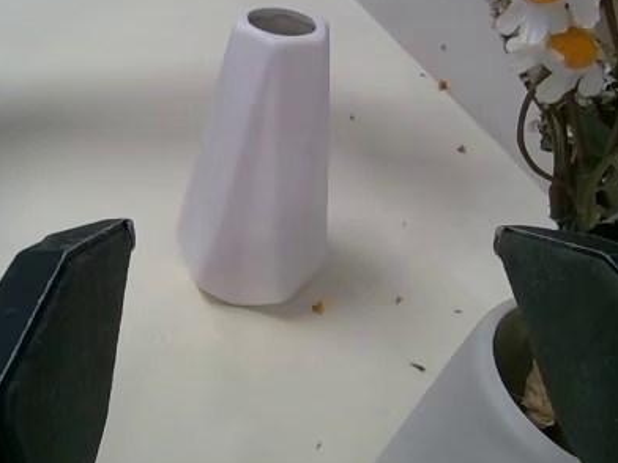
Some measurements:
1. How far is the point at (352, 265) from the point at (593, 172)?
Options: 949 mm | 244 mm | 481 mm
244 mm
2. Now find how far the point at (409, 318) is from the point at (601, 391).
Options: 282 mm | 584 mm | 2509 mm | 1210 mm
282 mm
3. depth of the point at (601, 391)
Options: 152 mm | 80 mm
80 mm
4. Kindly provide the distance between the point at (238, 74) and the point at (215, 421).
Options: 158 mm | 96 mm
158 mm
5. I want to know how far the point at (571, 0) is from the camera.
Options: 117 mm | 55 mm
117 mm
6. how far away is the point at (593, 172) from the camera in this shot
Options: 141 mm | 82 mm
141 mm
7. Hey, which is nearer the camera, the point at (215, 421) or the point at (352, 265)?
Options: the point at (215, 421) | the point at (352, 265)
the point at (215, 421)
